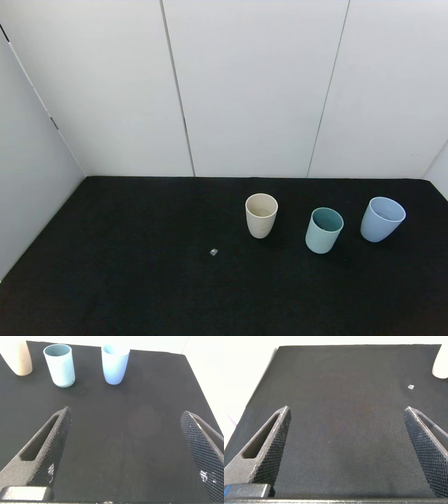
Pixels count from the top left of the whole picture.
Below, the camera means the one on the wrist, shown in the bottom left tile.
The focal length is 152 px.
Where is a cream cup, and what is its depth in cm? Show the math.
Location: (15, 354)
Edges: (4, 360), (27, 345)
Size in the image = sqrt((27 - 4)^2 + (360 - 345)^2) = 27 px
True size ≈ 7.9 cm
Distance from the camera = focal length * true size / size in the image = 152 * 7.9 / 27 = 44.5 cm
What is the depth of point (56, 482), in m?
0.281
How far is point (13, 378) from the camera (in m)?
0.474
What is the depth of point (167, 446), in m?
0.346
